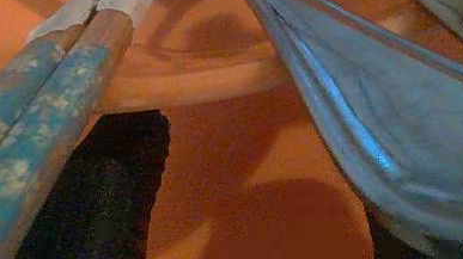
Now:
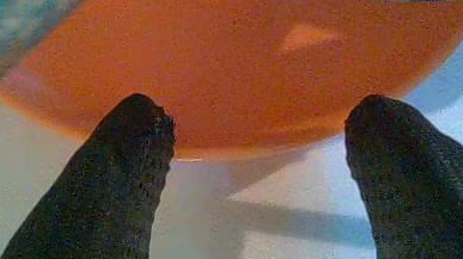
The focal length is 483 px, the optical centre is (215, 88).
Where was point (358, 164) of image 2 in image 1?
on the gripper
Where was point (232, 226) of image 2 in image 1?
out of view
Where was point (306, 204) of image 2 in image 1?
out of view
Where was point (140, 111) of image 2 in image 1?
on the gripper
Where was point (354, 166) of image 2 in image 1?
on the gripper
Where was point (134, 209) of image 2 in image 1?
on the gripper
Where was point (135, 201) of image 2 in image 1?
on the gripper
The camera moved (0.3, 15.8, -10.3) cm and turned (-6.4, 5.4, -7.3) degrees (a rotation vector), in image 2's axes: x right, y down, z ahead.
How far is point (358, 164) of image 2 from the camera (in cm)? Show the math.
Same point in image 1: it moves with the camera, so can't triangulate
Depth: about 10.2 cm
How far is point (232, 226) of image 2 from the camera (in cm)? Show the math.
Same point in image 1: out of view, so can't triangulate
Depth: about 12.4 cm
